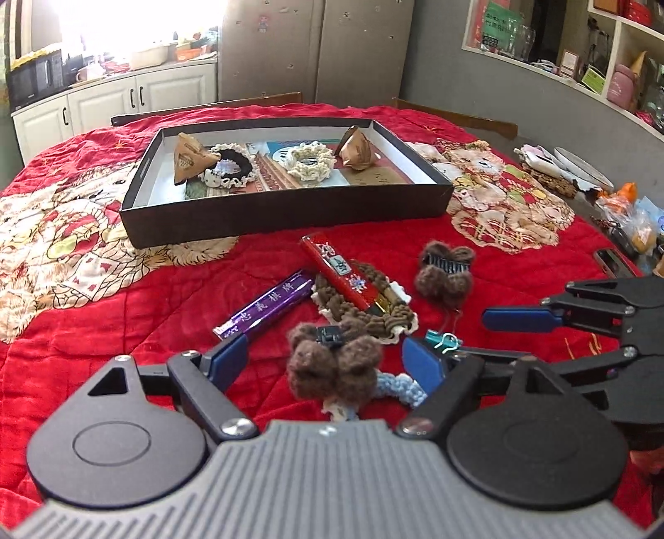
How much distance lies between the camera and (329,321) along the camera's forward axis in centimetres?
19.9

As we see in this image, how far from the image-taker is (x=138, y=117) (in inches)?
21.52

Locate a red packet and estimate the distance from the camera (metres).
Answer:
(346, 274), 0.211 metres

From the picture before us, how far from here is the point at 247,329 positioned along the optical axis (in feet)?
0.590

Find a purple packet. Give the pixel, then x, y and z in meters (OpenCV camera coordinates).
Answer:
(265, 305), at (-0.041, 0.027, 0.195)

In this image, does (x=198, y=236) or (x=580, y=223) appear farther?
(x=580, y=223)

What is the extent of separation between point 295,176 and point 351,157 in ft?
0.231

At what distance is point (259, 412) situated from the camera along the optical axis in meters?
0.152

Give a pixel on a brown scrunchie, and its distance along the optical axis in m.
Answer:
[373, 319], 0.188 m

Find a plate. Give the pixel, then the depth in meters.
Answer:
(580,166), 0.609 meters

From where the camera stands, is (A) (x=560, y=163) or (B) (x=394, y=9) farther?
(B) (x=394, y=9)

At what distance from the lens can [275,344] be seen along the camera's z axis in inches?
7.29

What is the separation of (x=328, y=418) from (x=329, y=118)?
1.312 ft

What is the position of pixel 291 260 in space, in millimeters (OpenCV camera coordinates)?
(-29, -2, 242)

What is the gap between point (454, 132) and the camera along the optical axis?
565mm

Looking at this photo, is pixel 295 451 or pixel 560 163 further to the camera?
pixel 560 163

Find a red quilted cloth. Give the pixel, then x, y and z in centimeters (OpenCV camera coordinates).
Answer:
(166, 290), at (-11.9, 2.0, 20.3)

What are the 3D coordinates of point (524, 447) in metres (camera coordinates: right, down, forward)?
(0.039, 0.037, 0.044)

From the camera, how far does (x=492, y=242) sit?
0.292 metres

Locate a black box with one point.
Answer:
(286, 216)

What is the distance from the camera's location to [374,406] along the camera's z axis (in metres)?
0.155

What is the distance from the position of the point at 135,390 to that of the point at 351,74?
1.547 meters

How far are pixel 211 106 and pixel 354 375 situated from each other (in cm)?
68.0
